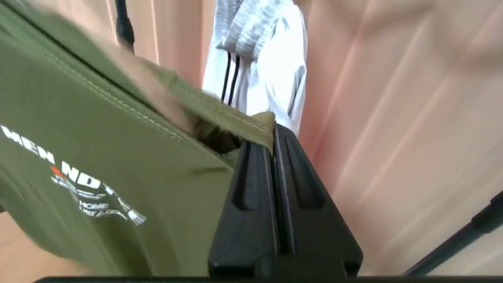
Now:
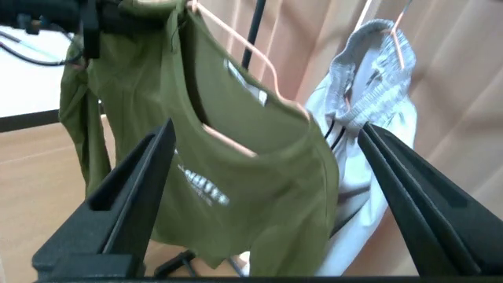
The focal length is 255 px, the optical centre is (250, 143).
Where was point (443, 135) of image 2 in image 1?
[348, 43]
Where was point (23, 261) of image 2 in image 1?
out of view
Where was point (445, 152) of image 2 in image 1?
[353, 60]
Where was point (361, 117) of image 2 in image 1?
[243, 36]
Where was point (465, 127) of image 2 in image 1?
[365, 29]
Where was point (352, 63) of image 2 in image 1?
out of view
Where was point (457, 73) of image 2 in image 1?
out of view
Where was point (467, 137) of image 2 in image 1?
[368, 39]
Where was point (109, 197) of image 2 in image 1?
on the gripper
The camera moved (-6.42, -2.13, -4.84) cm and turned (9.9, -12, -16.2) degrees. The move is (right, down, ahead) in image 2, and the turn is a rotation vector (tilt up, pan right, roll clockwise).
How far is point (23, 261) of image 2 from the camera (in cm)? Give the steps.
Same point in image 1: out of view, so can't triangulate
Depth: about 93.9 cm
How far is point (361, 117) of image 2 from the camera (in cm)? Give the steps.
Same point in image 1: (243, 36)
Lens distortion: small
Without the rotation = (243, 36) rotated by (-9.9, 12, 16.2) degrees = (319, 92)
Shift in x = 319 - 361 = -42 px
Pixels from centre = 319 - 250 = 69 px
Depth = (focal length * move right - pixels from centre * move ahead) / shift = (255 * (-6.42) - 69 * (-4.84)) / (-42) = (-1637.1 - (-333.96)) / (-42) = -1303.14 / (-42) = 31.0 cm
